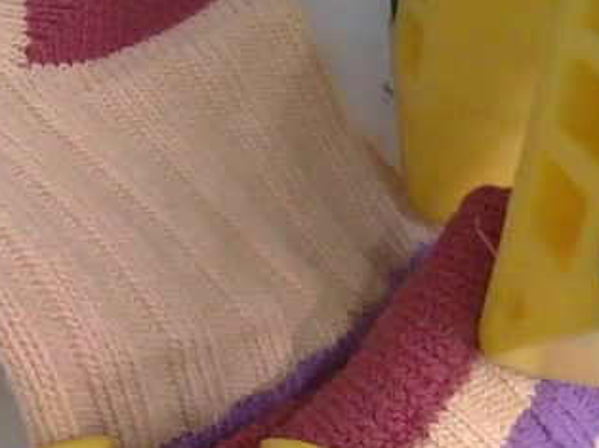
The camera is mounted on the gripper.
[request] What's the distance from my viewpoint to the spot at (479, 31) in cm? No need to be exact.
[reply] 12 centimeters
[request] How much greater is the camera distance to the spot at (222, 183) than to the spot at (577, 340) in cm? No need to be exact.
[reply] 4 centimeters
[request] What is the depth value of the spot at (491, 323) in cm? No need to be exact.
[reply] 10 centimeters
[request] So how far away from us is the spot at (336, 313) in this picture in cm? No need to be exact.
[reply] 11 centimeters
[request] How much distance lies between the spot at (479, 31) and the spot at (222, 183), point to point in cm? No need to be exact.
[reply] 5 centimeters
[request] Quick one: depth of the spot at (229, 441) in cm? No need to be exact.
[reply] 10 centimeters
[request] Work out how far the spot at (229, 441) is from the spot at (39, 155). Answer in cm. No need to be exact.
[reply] 5 centimeters
